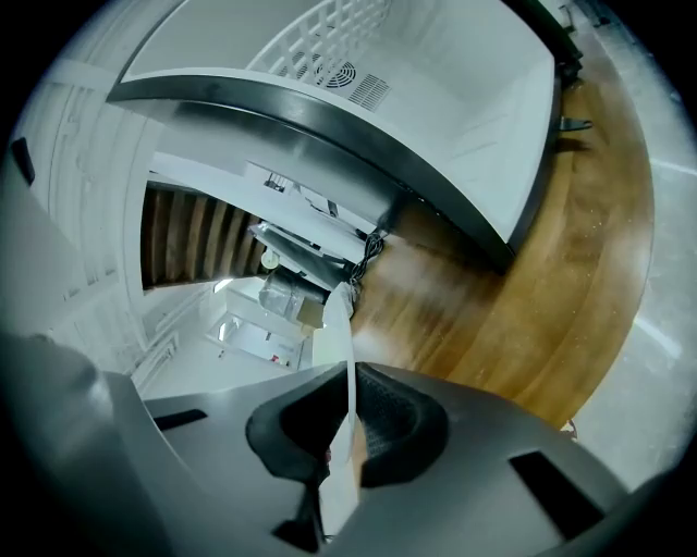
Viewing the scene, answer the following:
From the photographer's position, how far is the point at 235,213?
7.621 feet

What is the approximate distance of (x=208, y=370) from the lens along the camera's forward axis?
8.244 feet

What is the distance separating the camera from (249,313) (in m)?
3.857

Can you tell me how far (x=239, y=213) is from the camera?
7.652 feet

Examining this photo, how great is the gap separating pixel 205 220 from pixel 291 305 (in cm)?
188.7

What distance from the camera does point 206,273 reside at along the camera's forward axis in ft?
7.881

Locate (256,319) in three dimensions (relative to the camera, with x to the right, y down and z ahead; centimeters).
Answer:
(-246.6, 96.4, 397.1)

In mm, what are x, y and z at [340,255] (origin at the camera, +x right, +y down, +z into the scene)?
(-86, -232, 1386)

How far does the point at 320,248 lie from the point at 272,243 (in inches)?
15.05

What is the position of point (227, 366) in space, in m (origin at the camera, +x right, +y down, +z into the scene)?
(-2.631, 1.783, 2.840)

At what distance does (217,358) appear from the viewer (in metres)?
2.821

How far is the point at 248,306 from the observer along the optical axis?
3.686 metres

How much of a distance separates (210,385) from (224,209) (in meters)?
3.218

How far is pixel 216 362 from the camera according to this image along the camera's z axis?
2.738 metres

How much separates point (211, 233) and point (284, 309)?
5.712ft

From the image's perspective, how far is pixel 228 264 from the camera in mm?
2641
